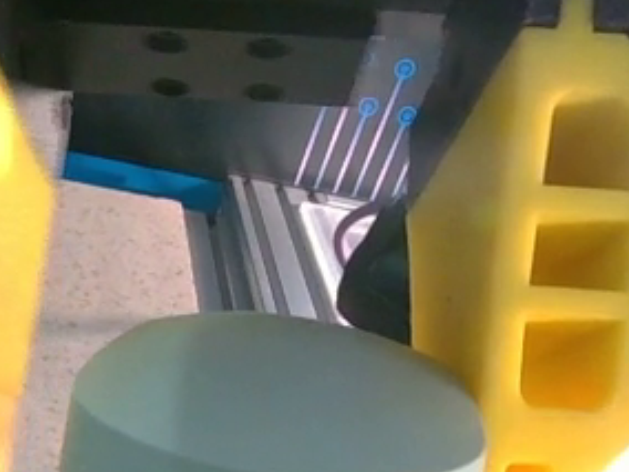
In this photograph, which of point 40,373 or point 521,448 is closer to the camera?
point 521,448

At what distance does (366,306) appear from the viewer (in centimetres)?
41.8

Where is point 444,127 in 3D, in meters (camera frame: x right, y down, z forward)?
(0.018, -0.015, 0.121)

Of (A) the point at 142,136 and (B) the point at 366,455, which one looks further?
(A) the point at 142,136

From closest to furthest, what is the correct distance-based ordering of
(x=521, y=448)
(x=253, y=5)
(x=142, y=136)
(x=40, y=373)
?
(x=521, y=448) → (x=253, y=5) → (x=40, y=373) → (x=142, y=136)

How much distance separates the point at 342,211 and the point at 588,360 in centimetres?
65.4

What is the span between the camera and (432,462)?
0.07 metres

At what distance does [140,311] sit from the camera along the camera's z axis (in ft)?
1.75

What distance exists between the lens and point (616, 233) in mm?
96

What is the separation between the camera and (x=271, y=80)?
143mm

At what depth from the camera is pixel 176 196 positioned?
2.345ft

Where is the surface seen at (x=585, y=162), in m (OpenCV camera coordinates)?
(0.031, -0.008, 0.100)

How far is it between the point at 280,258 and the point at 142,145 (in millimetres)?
160

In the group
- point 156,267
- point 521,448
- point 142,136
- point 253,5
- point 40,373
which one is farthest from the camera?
point 142,136

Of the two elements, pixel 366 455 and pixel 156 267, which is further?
pixel 156 267

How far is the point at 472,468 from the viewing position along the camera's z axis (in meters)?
0.08

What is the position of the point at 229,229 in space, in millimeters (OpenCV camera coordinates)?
(-69, -5, 684)

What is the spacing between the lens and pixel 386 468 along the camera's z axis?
0.232ft

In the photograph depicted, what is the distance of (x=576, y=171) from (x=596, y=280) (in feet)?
0.04

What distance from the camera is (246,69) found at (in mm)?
140

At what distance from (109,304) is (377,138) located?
1.024 ft

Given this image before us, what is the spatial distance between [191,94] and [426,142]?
4.3 cm
